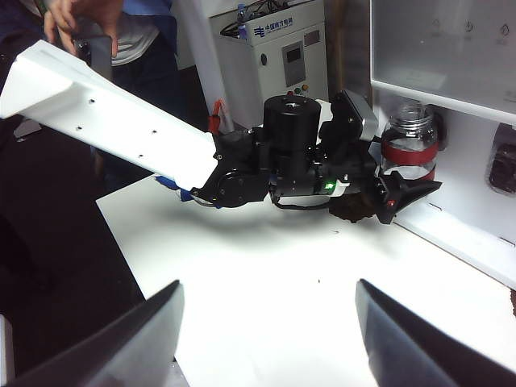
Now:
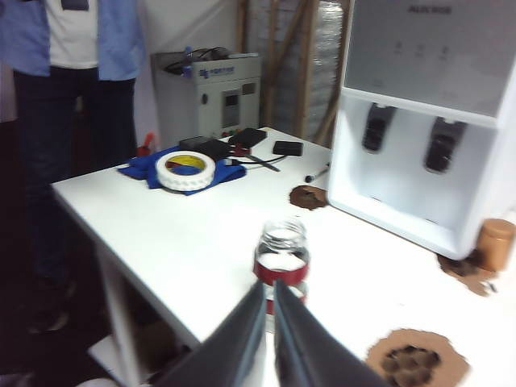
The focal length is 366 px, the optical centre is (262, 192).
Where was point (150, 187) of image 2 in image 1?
[183, 199]
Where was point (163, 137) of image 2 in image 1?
[230, 104]
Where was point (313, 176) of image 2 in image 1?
hidden
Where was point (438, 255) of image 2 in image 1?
[511, 290]
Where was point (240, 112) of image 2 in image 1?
[305, 66]
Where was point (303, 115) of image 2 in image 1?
hidden
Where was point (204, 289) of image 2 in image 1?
[217, 341]
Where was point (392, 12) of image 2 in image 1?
out of view
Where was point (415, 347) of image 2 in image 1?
out of view
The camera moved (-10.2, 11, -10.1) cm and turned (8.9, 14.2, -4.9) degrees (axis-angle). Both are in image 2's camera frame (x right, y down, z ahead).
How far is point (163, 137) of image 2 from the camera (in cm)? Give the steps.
Match in image 1: (230, 104)
Lens distortion: small
With the camera's turn undone = (230, 104) rotated by (-8.9, -14.2, 4.9) degrees = (142, 153)
Shift in x = 142 - 163 = -21 px
Pixels from centre = 142 - 262 = -120 px
Depth = (focal length × move right - pixels from centre × move ahead) / shift = (366 × (-10.2) - (-120) × (-10.1)) / (-21) = (-3733.2 - 1212) / (-21) = -4945.2 / (-21) = 235.5 cm
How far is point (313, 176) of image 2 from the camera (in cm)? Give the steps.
Match in image 1: hidden, so can't triangulate
Depth ≈ 79.2 cm
